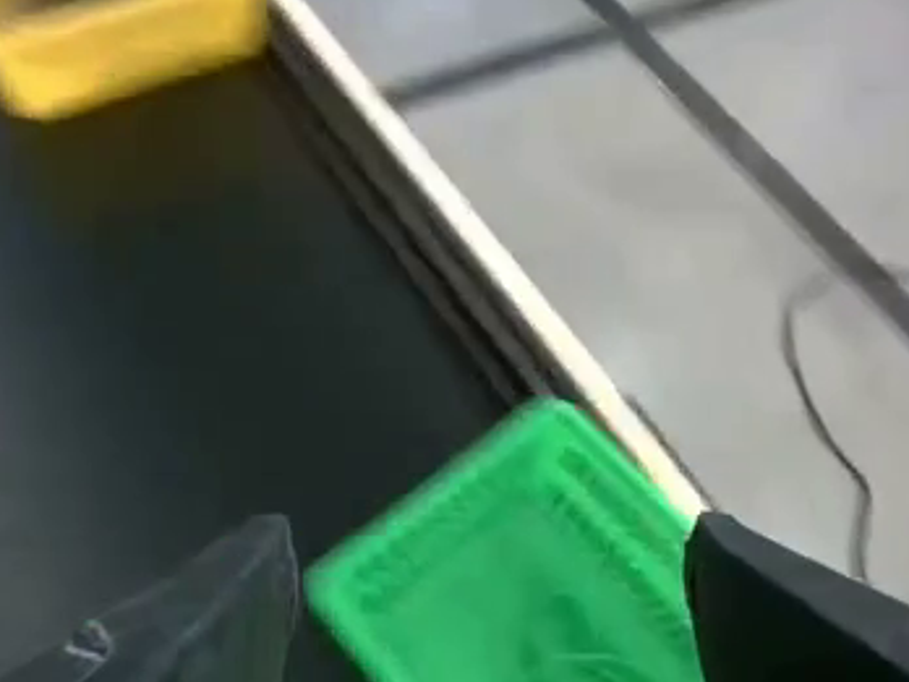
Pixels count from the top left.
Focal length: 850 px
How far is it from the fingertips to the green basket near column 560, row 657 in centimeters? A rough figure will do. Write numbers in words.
twenty-three centimetres
